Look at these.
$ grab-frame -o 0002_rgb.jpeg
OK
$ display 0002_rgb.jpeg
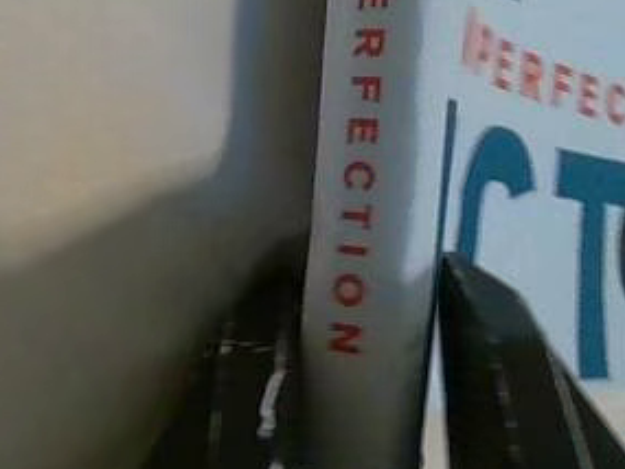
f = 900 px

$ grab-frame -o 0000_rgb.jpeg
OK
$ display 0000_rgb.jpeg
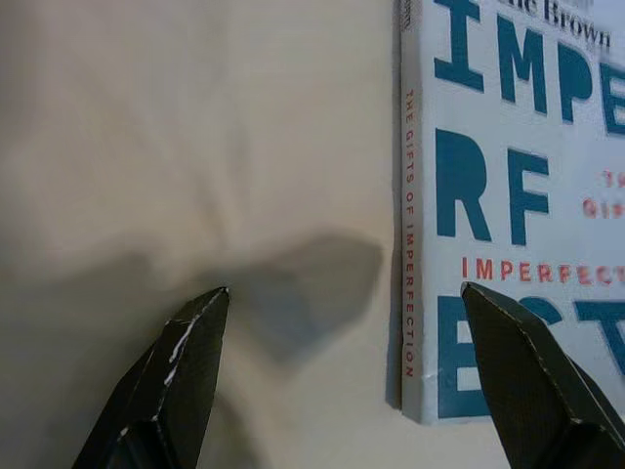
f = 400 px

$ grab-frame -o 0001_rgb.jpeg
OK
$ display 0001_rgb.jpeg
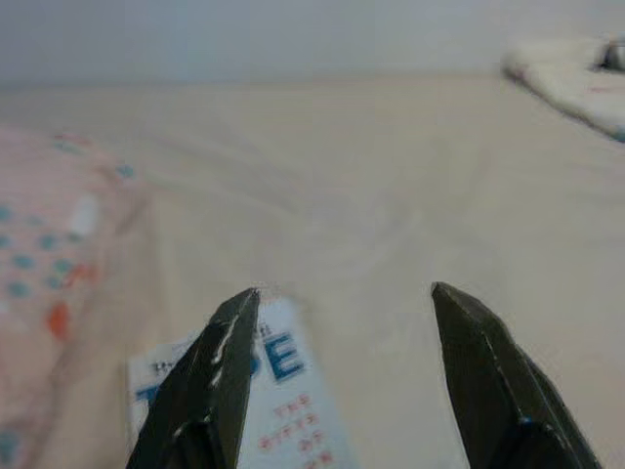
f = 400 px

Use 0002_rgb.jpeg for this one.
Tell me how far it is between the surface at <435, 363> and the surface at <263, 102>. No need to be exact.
4cm

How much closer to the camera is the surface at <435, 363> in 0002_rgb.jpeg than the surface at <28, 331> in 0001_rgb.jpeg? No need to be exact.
15cm

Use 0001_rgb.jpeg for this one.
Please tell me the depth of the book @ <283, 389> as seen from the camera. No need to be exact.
30cm

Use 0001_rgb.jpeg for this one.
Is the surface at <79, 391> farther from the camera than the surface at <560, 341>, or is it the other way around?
the surface at <560, 341>

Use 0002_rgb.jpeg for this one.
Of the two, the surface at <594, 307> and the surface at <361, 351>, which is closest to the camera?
the surface at <361, 351>

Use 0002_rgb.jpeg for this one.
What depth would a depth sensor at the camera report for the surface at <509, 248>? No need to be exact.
12cm

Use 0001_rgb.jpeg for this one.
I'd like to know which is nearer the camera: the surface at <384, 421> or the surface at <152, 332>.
the surface at <384, 421>

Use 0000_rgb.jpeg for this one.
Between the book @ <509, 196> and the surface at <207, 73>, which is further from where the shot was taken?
the book @ <509, 196>

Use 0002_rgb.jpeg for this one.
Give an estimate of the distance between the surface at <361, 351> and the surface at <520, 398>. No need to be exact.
2cm

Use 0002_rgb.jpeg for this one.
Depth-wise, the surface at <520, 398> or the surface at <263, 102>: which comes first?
the surface at <520, 398>

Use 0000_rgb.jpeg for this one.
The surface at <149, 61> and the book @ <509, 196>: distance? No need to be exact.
12cm

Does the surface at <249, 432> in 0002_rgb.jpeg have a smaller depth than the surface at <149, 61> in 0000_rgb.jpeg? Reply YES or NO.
YES

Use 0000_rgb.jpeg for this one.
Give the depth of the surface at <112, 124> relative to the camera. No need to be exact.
10cm

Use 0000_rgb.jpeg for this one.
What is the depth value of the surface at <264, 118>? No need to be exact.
12cm

